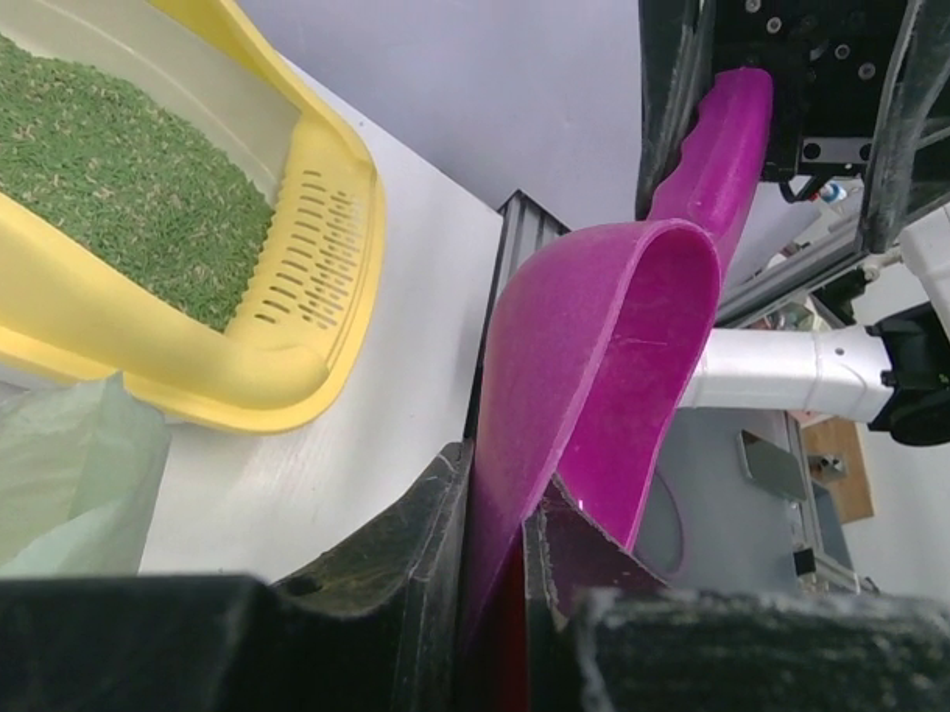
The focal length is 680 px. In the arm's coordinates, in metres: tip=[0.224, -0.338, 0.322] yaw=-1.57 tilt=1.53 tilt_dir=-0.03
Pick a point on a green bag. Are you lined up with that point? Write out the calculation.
Green bag: pixel (50, 528)
Going straight down, the gripper lands at: (131, 684)
Gap right in the picture ≈ -0.070 m
Gap up in the picture ≈ -0.004 m
Picture right, in the arm's axes = (cos(yaw), sin(yaw)) = (cos(-1.57), sin(-1.57)) = (0.001, -1.000)
Picture up, in the arm's axes = (-sin(yaw), cos(yaw)) = (1.000, 0.001)
Move = gap right · picture right + gap up · picture up = -0.070 · (0.001, -1.000) + (-0.004) · (1.000, 0.001) = (-0.004, 0.070) m
Target = tip + move = (0.224, -0.338) + (-0.004, 0.070) = (0.220, -0.268) m
Distance to move = √((-0.004)² + 0.070²) = 0.070 m
Lined up (within 0.02 m)? 0.070 ≥ 0.02, so no
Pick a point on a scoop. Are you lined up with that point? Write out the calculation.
Scoop: pixel (605, 310)
Going straight down, the gripper lands at: (131, 684)
Gap right in the picture ≈ -0.012 m (measured parallel to the ground, though from here the point appears right of the landing spot)
Gap up in the picture ≈ 0.005 m
Picture right, in the arm's axes = (cos(yaw), sin(yaw)) = (cos(-1.57), sin(-1.57)) = (0.001, -1.000)
Picture up, in the arm's axes = (-sin(yaw), cos(yaw)) = (1.000, 0.001)
Move = gap right · picture right + gap up · picture up = -0.012 · (0.001, -1.000) + 0.005 · (1.000, 0.001) = (0.005, 0.012) m
Target = tip + move = (0.224, -0.338) + (0.005, 0.012) = (0.229, -0.326) m
Distance to move = √(0.005² + 0.012²) = 0.013 m
Lined up (within 0.02 m)? 0.013 < 0.02, so yes
